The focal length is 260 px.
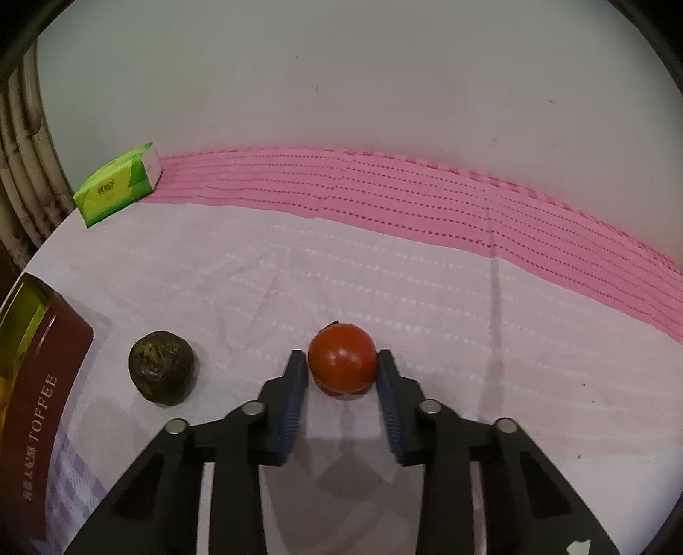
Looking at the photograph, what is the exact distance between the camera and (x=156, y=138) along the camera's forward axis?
0.354 meters

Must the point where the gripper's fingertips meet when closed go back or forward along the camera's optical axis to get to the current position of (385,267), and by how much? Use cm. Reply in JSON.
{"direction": "forward", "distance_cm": 4.1}

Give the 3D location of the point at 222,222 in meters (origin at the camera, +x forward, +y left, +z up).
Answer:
(0.212, 0.105, 0.060)

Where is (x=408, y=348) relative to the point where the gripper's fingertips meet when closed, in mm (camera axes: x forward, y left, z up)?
(2, -34, 6)

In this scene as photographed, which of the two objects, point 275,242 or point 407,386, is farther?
point 275,242

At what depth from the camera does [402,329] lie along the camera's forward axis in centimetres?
13.9

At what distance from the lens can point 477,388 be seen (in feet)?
0.372

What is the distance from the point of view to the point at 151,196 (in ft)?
0.905

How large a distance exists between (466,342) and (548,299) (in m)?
0.085

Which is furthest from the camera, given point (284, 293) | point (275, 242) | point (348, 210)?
point (348, 210)

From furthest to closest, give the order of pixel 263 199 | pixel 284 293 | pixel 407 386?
1. pixel 263 199
2. pixel 284 293
3. pixel 407 386

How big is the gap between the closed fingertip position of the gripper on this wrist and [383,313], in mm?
37

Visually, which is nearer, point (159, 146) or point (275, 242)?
point (275, 242)

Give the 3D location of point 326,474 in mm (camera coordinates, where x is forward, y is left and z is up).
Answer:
(93, 6, -80)

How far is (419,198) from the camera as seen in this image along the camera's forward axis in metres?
0.225

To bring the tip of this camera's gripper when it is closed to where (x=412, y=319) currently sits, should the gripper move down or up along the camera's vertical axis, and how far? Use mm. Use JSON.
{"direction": "up", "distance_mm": 20}

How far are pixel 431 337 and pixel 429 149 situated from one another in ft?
0.765

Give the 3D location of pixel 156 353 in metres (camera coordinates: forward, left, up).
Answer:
(0.105, 0.091, -0.032)

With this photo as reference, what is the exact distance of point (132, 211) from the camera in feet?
0.841

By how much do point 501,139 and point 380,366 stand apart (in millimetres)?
283

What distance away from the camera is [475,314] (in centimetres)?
14.2

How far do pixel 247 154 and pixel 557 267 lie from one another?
0.388 meters

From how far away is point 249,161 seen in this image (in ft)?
0.987

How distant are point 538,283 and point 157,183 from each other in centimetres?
47.1

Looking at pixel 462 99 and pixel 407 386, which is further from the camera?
pixel 462 99

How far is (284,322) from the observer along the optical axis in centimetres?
14.5

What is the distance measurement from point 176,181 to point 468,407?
404 mm
